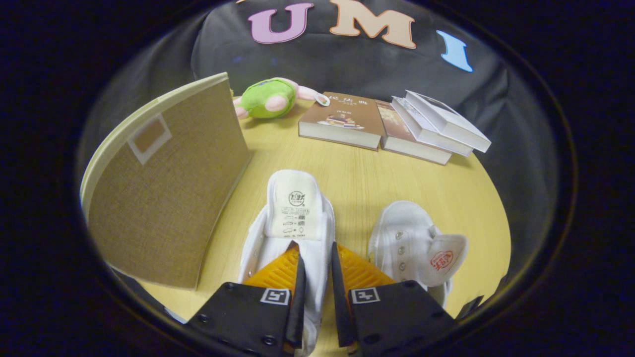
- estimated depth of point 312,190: 15.4 cm.
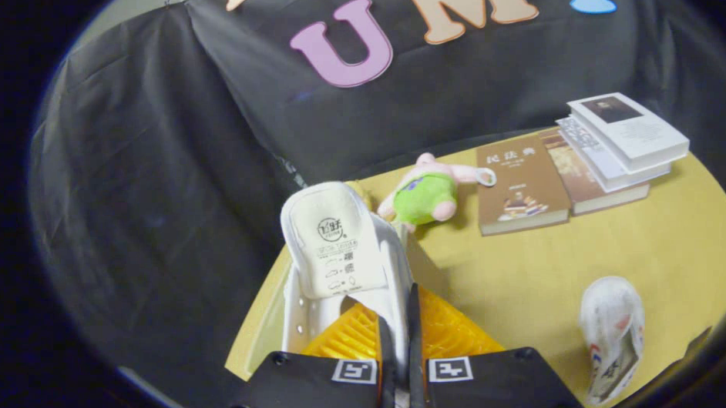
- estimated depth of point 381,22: 55.1 cm.
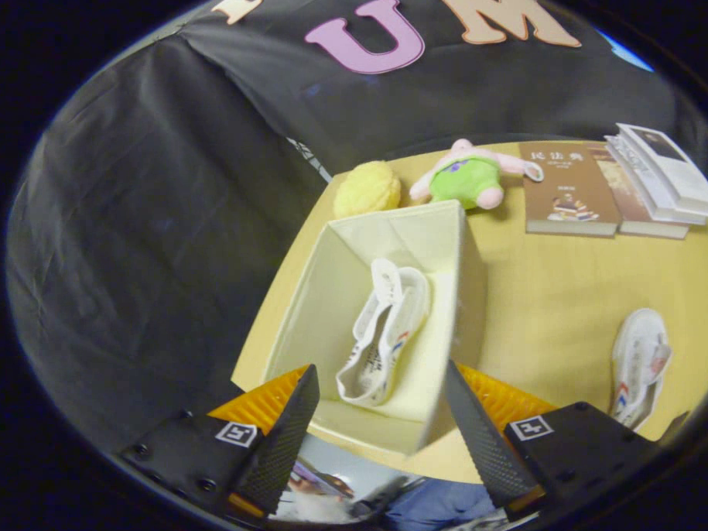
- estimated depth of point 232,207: 73.4 cm.
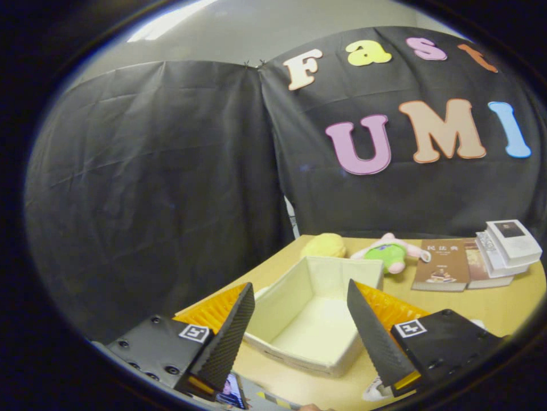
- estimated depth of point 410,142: 61.3 cm.
